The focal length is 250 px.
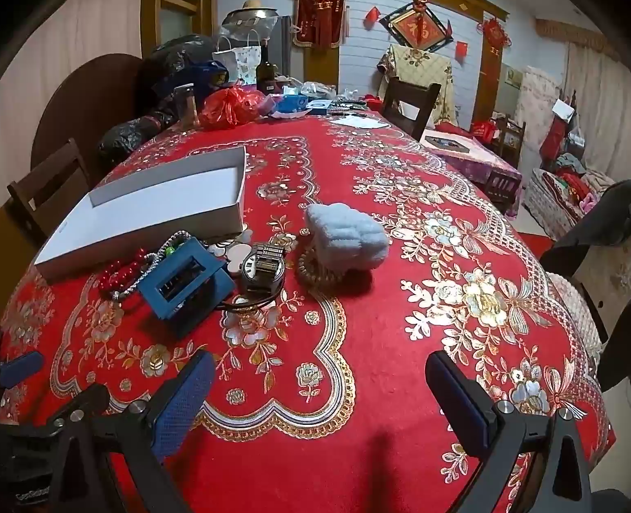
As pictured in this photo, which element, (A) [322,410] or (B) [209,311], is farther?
(B) [209,311]

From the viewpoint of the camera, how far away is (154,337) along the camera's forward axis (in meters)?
0.16

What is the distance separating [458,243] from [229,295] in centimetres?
24.1

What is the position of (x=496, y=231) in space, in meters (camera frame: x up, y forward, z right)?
(0.040, 0.273, 0.241)

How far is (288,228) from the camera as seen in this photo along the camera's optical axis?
26.1 cm

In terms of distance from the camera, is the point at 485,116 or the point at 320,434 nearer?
the point at 320,434

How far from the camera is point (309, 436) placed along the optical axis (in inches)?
4.61

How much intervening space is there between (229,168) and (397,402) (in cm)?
40.4

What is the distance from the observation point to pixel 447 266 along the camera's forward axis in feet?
0.73

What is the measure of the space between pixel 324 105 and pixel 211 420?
0.93 m

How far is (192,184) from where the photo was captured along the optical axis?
35.5cm

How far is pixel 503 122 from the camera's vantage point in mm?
2122

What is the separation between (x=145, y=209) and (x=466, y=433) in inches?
16.38

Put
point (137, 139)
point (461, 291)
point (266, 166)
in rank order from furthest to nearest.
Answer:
point (137, 139), point (266, 166), point (461, 291)

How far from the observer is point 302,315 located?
0.595 ft

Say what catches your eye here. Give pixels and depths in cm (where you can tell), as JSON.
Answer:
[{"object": "watch", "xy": [263, 263], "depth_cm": 18.7}, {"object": "white box", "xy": [110, 237]}, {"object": "red beads", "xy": [122, 274], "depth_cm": 20.6}, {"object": "pale blue cloth", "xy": [346, 237], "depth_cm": 18.1}, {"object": "tablecloth", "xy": [375, 359], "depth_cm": 15.4}]

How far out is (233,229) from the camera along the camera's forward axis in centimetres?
25.2

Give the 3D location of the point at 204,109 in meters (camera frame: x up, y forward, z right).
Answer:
(0.507, 0.685, -0.370)
